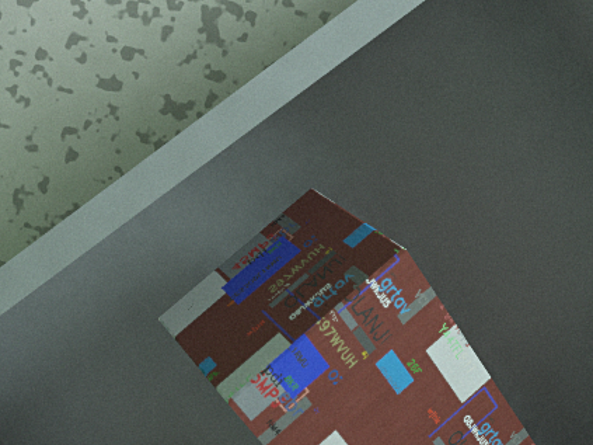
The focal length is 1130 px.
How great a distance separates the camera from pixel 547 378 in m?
0.46

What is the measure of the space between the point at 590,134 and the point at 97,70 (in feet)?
0.65

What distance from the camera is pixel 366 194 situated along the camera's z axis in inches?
17.78

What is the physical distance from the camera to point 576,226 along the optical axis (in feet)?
1.49

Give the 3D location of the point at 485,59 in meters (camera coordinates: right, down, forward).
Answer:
(0.074, -0.064, 0.447)

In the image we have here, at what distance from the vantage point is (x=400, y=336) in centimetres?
35.1

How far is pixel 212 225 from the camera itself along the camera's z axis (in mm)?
451

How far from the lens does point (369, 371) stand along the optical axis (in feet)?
1.15

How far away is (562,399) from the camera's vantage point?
46.2 centimetres

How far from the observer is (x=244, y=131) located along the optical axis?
0.33m

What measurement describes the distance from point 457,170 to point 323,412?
142mm

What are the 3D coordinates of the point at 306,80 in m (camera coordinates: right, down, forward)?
(0.003, -0.041, 0.330)
